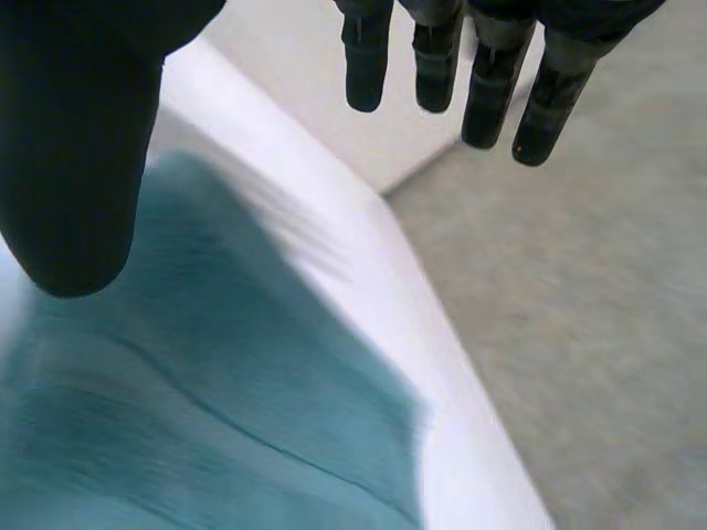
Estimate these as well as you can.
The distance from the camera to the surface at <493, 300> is sixty-eight centimetres.
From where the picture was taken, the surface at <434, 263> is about seventy-seven centimetres away.
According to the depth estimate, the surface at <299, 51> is sixty-one centimetres from the camera.
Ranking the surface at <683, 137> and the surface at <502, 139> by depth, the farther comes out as the surface at <502, 139>.
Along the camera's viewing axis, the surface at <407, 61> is sixty-seven centimetres out.
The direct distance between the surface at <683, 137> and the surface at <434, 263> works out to forty centimetres.
